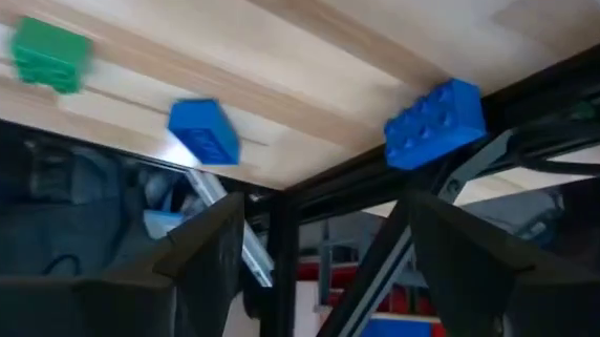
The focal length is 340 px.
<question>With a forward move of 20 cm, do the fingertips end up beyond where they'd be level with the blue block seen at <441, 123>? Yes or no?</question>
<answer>Yes.</answer>
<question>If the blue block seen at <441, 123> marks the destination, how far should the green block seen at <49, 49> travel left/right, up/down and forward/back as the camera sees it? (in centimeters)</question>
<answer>21.6 to the right, 3.7 down, 2.5 forward</answer>
